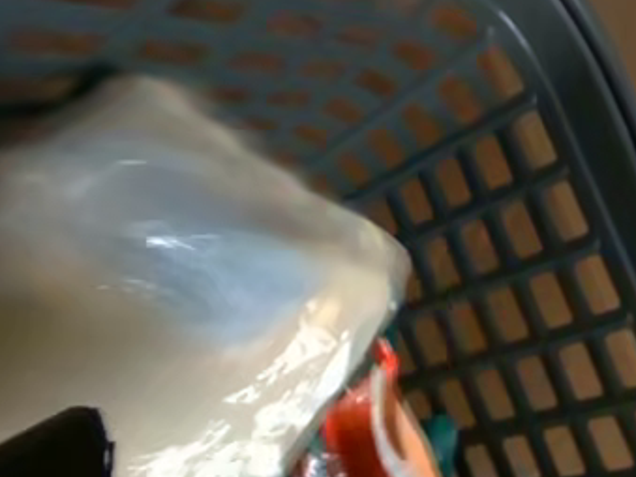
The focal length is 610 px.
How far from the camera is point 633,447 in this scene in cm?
26.0

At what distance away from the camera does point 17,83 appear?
0.587ft

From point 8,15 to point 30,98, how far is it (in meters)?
0.04

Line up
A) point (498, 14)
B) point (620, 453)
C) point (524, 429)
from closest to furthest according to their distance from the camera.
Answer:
1. point (498, 14)
2. point (620, 453)
3. point (524, 429)

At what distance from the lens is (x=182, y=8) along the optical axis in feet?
0.58

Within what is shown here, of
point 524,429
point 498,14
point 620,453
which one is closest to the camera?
point 498,14

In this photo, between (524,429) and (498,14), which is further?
(524,429)

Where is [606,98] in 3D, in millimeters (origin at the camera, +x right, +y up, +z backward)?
(119, 58, -238)

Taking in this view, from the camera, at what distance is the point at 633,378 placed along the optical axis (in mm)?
256

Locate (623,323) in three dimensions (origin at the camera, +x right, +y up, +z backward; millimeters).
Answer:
(135, -38, -255)

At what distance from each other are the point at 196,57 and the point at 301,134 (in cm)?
9.3

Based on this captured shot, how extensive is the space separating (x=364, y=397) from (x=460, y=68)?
149 millimetres

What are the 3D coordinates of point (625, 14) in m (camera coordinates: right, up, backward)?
(0.360, 0.263, -0.668)

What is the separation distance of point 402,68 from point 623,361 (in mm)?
162

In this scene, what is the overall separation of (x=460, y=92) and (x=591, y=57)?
5.9 centimetres

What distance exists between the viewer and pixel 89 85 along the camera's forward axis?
0.19m

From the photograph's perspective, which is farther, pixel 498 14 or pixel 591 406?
pixel 591 406

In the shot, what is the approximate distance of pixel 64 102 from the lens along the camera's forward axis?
0.19m

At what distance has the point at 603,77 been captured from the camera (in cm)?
23.8

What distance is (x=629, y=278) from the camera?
248mm

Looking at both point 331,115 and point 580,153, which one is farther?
point 331,115

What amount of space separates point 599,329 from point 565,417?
0.05 metres

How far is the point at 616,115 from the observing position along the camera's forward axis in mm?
238
